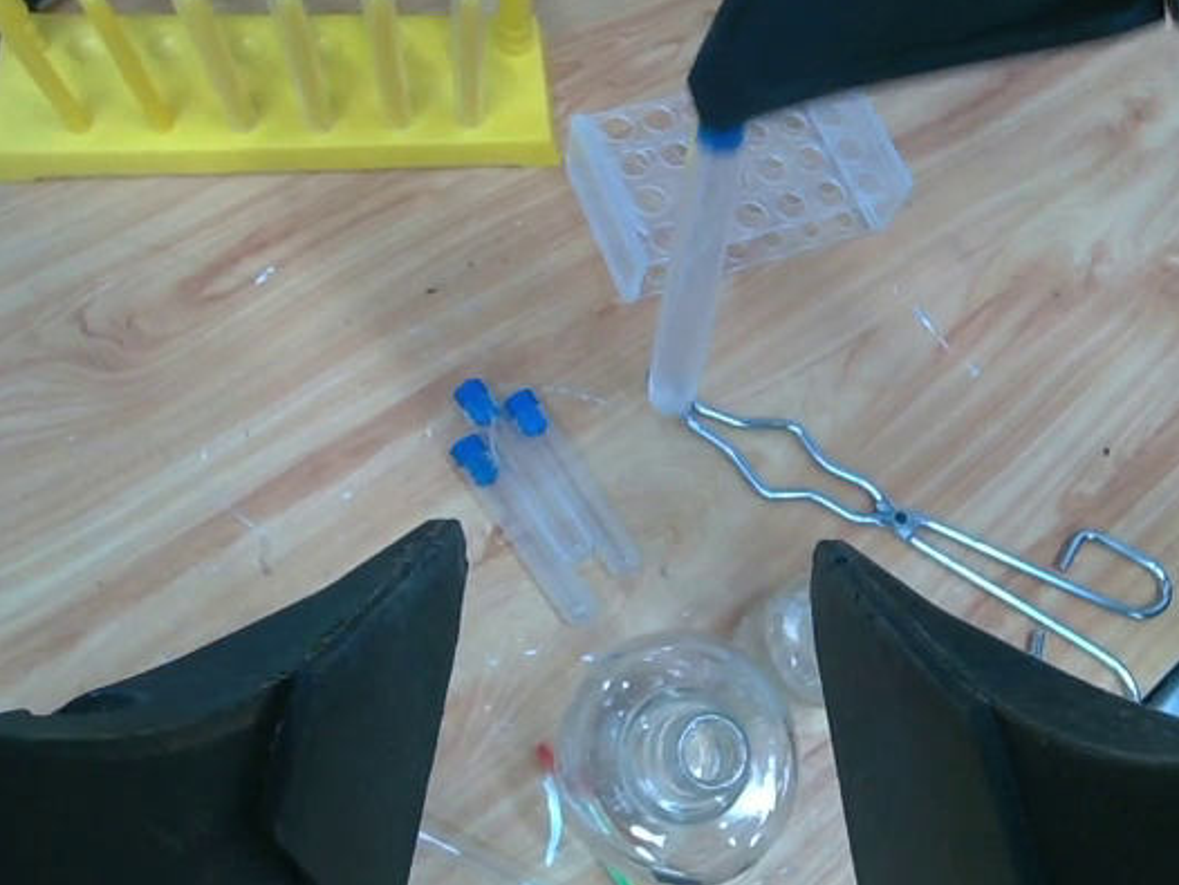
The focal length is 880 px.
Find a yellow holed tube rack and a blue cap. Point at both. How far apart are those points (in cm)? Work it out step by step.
Yellow holed tube rack: at (193, 90), depth ≈ 37.0 cm
Blue cap: at (474, 458), depth ≈ 33.9 cm
Offset across the image ≈ 20.1 cm
Depth offset = 37.0 - 33.9 = 3.1 cm
Straight-line distance = √(offset across the image² + depth offset²) = √(20.1² + 3.1²) = 20.3 cm
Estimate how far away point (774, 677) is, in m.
0.334
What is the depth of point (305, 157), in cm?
37.5
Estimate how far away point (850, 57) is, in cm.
15.6
